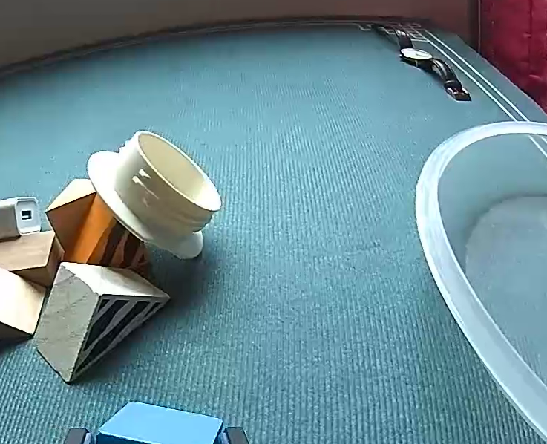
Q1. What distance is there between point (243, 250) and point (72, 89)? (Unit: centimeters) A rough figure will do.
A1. 30

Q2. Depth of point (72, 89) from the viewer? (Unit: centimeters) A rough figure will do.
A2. 40

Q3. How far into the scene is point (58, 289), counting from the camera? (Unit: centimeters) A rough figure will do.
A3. 17

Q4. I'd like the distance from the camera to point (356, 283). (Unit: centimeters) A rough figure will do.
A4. 20

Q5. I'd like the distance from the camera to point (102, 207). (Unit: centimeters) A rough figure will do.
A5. 20

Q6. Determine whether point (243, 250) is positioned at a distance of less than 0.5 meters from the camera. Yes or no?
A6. yes

